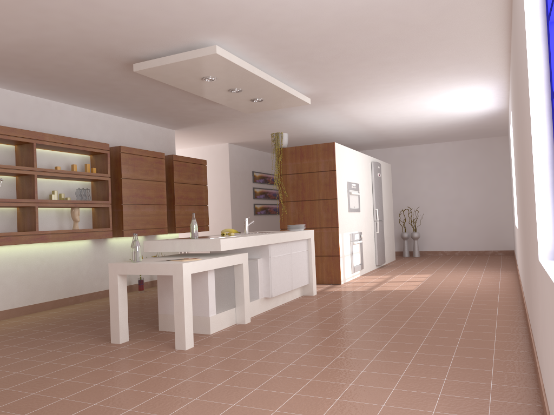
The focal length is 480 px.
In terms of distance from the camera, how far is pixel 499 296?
5248 mm

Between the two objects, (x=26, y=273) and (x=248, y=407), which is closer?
(x=248, y=407)

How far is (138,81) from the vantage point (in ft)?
17.0

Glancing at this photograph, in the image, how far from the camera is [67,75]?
16.0ft

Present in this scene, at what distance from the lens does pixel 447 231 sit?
10.6m

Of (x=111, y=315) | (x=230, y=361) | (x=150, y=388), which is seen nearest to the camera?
(x=150, y=388)

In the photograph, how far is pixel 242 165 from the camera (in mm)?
9960

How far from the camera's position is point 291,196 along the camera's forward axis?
701 centimetres

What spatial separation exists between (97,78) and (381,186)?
5.58 m

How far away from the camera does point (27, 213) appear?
5.16 meters

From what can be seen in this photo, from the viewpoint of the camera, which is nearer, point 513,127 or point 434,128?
point 513,127

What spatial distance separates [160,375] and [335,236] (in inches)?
161

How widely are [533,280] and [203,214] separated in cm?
587

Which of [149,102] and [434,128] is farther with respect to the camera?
[434,128]

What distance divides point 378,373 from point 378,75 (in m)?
3.54

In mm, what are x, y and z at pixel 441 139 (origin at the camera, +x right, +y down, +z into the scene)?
(3488, -1442, 10191)

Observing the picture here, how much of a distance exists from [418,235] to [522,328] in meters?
6.75

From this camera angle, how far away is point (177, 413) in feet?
7.82

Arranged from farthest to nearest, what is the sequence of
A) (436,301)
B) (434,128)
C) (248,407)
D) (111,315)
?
(434,128) > (436,301) > (111,315) > (248,407)

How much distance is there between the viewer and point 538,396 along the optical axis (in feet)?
7.87

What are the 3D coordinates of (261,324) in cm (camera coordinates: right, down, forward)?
(-14, 106, 434)

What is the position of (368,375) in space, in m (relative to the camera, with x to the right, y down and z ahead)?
(0.54, 0.99, 2.83)

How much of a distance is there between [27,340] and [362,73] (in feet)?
13.7
